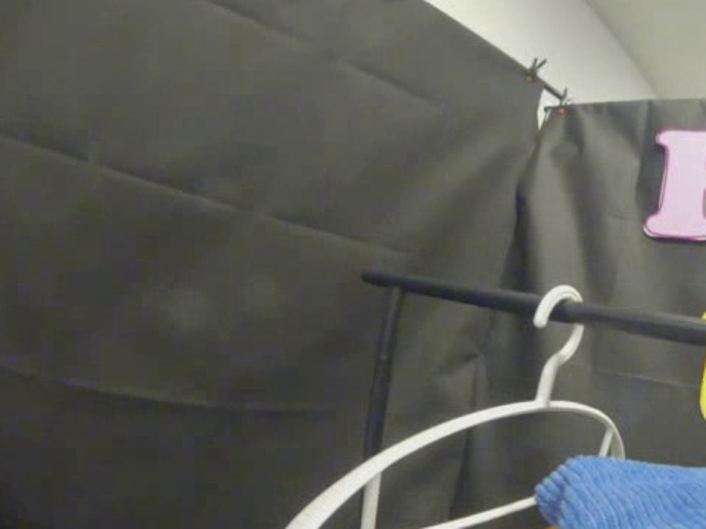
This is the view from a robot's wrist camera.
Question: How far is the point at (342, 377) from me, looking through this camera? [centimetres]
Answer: 99

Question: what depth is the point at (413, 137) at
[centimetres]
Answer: 114

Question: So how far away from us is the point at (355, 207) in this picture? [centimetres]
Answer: 105

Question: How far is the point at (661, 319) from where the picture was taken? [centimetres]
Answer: 25

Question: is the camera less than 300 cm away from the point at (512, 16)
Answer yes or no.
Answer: yes

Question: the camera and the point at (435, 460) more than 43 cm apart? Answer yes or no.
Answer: yes

